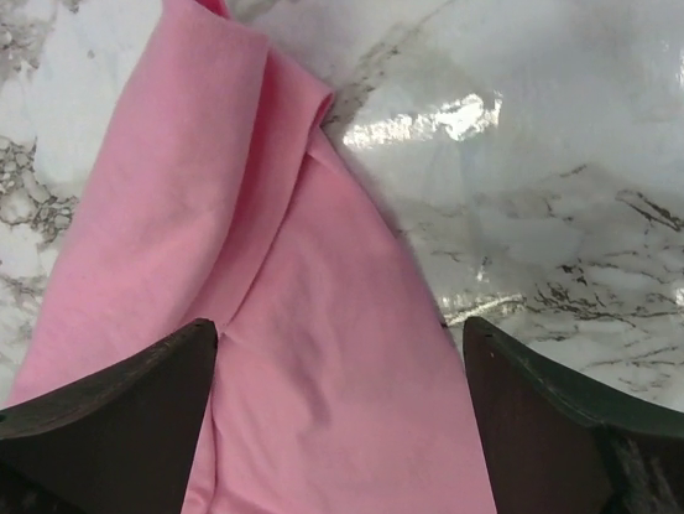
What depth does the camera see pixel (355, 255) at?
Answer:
around 200 millimetres
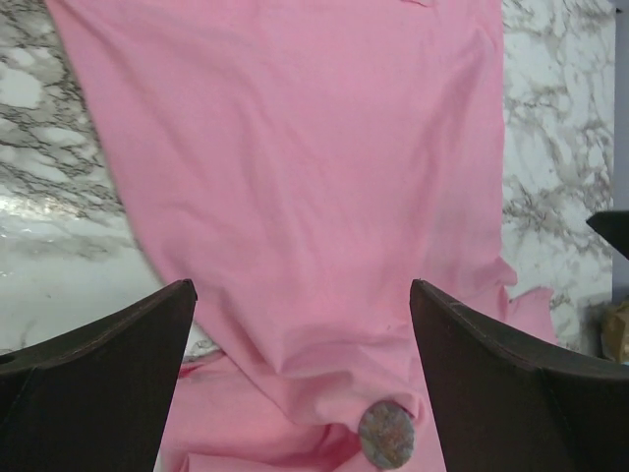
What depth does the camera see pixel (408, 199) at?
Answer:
around 381 millimetres
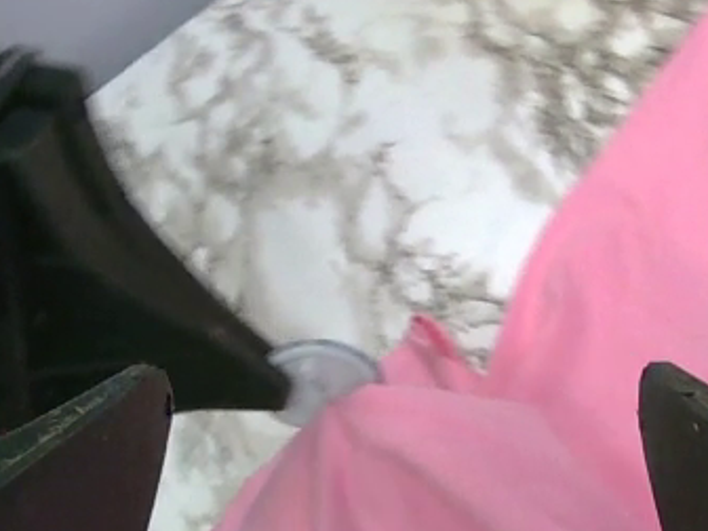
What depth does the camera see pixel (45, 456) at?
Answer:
around 105 millimetres
